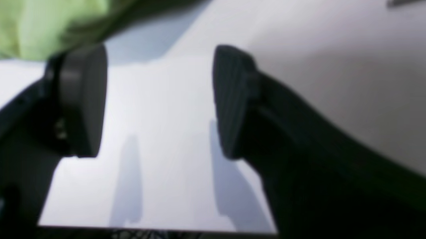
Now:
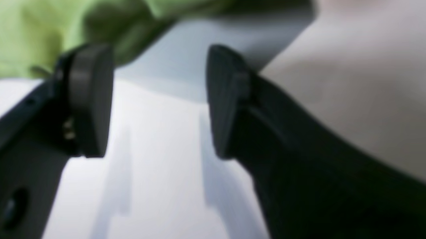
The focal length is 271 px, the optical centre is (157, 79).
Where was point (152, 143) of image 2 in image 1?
[115, 108]
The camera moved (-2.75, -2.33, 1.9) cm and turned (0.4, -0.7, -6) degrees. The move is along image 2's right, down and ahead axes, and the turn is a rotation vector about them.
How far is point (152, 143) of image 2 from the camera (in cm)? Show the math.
Same point in image 1: (115, 108)
Lens distortion: small
With the camera's turn undone = (115, 108) rotated by (-0.4, 0.7, 6) degrees = (115, 105)
Parallax in y = 105 - 143 = -38 px
Pixels from centre = 105 - 79 = 26 px
Depth = (focal length × move down - pixels from centre × move ahead) / parallax = (271 × (-2.33) - 26 × 1.9) / (-38) = (-631.43 - 49.4) / (-38) = -680.83 / (-38) = 17.9 cm
